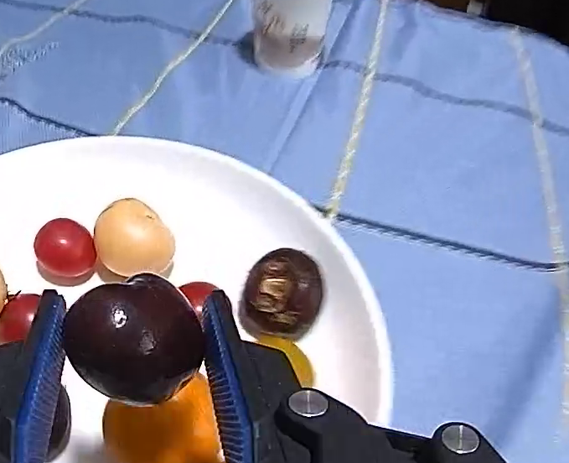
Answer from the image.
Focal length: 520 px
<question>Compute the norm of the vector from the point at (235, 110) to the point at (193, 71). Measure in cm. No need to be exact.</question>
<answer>6 centimeters</answer>
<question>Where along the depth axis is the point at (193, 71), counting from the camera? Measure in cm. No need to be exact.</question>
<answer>40 centimeters</answer>
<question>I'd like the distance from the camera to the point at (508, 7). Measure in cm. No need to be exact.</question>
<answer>103 centimeters</answer>
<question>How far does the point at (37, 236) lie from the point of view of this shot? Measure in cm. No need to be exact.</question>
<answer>23 centimeters</answer>
